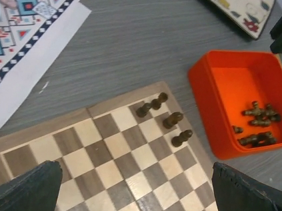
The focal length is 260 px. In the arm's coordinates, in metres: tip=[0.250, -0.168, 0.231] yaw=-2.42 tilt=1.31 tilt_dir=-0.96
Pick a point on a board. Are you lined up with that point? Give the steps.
Board: at (121, 194)
Where the gripper would land, going straight down: (77, 209)
Offset right in the image ~ 0.055 m
Offset up in the image ~ 0.021 m
Image right, in the arm's axes = (cos(yaw), sin(yaw)) = (cos(-2.42), sin(-2.42)) = (-0.751, -0.661)
Image up, in the arm's axes = (-sin(yaw), cos(yaw)) = (0.661, -0.751)
Move = offset right * image right + offset up * image up = 0.055 * (-0.751, -0.661) + 0.021 * (0.661, -0.751) = (-0.027, -0.052) m
Goal = tip + move = (0.250, -0.168) + (-0.027, -0.052) = (0.223, -0.220) m
Length of the move = sqrt((-0.027)**2 + (-0.052)**2) = 0.059 m
Lined up (within 0.02 m)? 0.059 >= 0.02, so no
